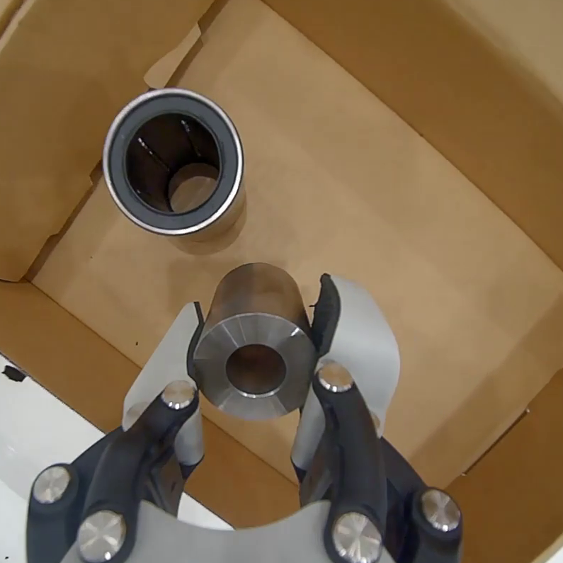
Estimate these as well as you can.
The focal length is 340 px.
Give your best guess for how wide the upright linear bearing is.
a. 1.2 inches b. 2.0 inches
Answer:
b.
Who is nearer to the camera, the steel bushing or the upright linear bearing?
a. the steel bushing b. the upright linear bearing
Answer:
a.
